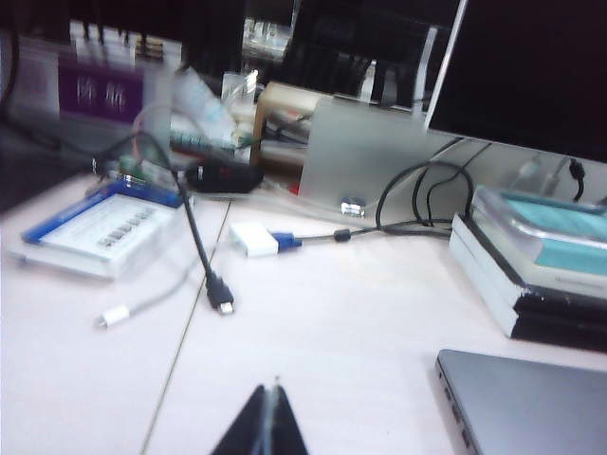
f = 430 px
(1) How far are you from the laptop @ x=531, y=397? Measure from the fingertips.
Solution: Estimated at 33.4 centimeters.
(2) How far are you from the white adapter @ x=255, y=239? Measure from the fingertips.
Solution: Estimated at 41.2 centimeters.
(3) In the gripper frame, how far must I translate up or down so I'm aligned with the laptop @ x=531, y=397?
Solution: The gripper's vertical error to the laptop @ x=531, y=397, expressed in its own frame, is 21.2 centimeters down.
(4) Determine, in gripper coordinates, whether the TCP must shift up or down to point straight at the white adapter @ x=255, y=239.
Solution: To aim directly at the white adapter @ x=255, y=239, the end effector must shift, in its own frame, down.
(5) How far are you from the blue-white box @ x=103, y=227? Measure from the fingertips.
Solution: Estimated at 40.0 centimeters.
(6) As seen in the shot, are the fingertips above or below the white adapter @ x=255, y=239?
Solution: In the shot, the fingertips are below the white adapter @ x=255, y=239.
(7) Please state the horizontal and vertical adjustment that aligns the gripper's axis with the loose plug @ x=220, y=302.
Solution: In the gripper's frame, pointing the fingers straight at the loose plug @ x=220, y=302 calls for a shift of 7.5 centimeters left and 16.8 centimeters down.
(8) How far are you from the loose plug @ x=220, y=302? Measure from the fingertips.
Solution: Estimated at 30.4 centimeters.
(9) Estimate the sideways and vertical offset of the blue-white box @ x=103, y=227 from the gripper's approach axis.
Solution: Move the gripper 20.5 centimeters left and 13.3 centimeters down.
